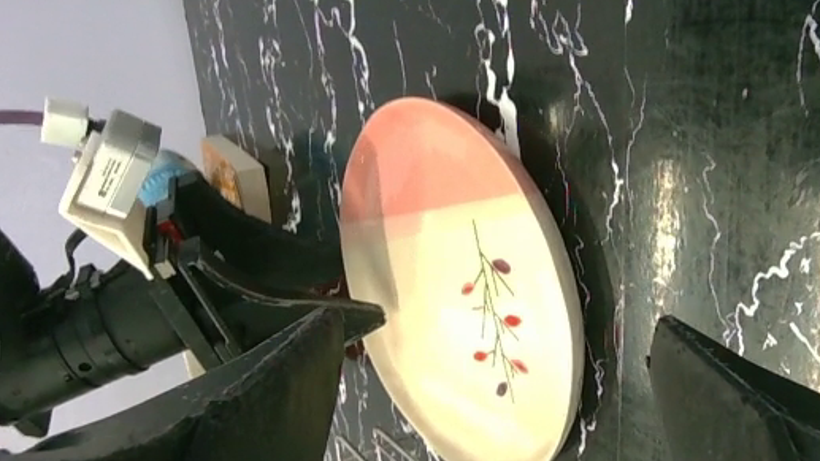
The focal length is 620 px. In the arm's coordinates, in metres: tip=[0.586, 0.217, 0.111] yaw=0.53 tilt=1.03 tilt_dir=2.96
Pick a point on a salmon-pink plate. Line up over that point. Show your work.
Salmon-pink plate: at (451, 241)
Where the gripper would land: (717, 247)
Gap right in the picture ≈ -0.151 m
Gap up in the picture ≈ -0.029 m
Picture right, in the arm's axes = (cos(yaw), sin(yaw)) = (cos(0.53), sin(0.53)) = (0.863, 0.506)
Picture up, in the arm's axes = (-sin(yaw), cos(yaw)) = (-0.506, 0.863)
Move = gap right × picture right + gap up × picture up = -0.151 × (0.863, 0.506) + (-0.029) × (-0.506, 0.863) = (-0.116, -0.101) m
New position = tip + move = (0.586, 0.217) + (-0.116, -0.101) = (0.470, 0.116) m
Length of the move = √((-0.116)² + (-0.101)²) = 0.154 m
Lined up already (within 0.02 m)? 0.154 ≥ 0.02, so no
